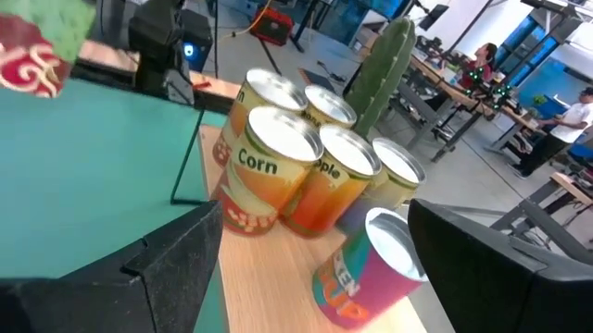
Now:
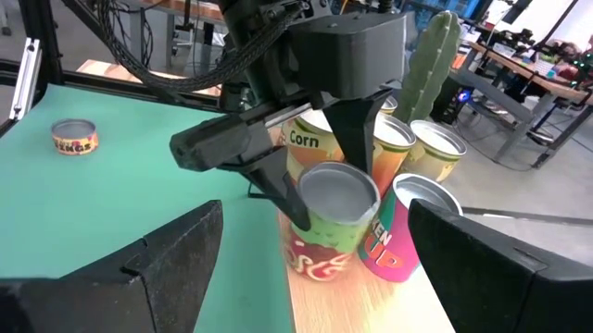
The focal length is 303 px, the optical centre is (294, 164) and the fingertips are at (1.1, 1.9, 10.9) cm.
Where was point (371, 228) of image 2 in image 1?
[333, 270]
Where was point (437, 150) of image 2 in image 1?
[400, 176]
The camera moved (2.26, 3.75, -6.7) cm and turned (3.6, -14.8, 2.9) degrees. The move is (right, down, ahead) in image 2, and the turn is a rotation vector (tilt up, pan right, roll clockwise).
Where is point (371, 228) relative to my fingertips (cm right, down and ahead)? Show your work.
Match in image 1: (333, 270)
Lens distortion: small
Corrected for the turn = (333, 270) rotated by (-3.6, 14.8, -2.9) degrees = (426, 296)
Parallax in y = 296 - 228 = 68 px
Pixels from centre = 296 - 164 = 132 px
Depth = (focal length * move down - pixels from centre * move ahead) / parallax = (303 * 3.75 - 132 * (-6.7)) / 68 = (1136.25 - (-884.4)) / 68 = 2020.65 / 68 = 29.7 cm
Right of the camera = (x - centre x) * depth / focal length = (371 - 294) * 29.7 / 303 = 7.5 cm
Down from the camera = (y - centre y) * depth / focal length = (228 - 164) * 29.7 / 303 = 6.3 cm
Offset = (right, down, depth) - fingertips = (7.5, 6.3, 29.7) - (1.1, 1.9, 10.9) = (6.4, 4.4, 18.8) cm
Between the fingers? no
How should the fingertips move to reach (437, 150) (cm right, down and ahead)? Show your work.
Match in image 1: (400, 176)
Lens distortion: small
Corrected for the turn = (400, 176) rotated by (-3.6, 14.8, -2.9) degrees = (501, 190)
Parallax in x = 501 - 437 = 64 px
Pixels from centre = 501 - 294 = 207 px
Depth = (focal length * move right - pixels from centre * move ahead) / parallax = (303 * 2.26 - 207 * (-6.7)) / 64 = (684.78 - (-1386.9)) / 64 = 2071.68 / 64 = 32.4 cm
Right of the camera ≈ 15.5 cm
Down from the camera ≈ -1.5 cm
Offset = (right, down, depth) - fingertips = (15.5, -1.5, 32.4) - (1.1, 1.9, 10.9) = (14.4, -3.4, 21.5) cm
Between the fingers? no
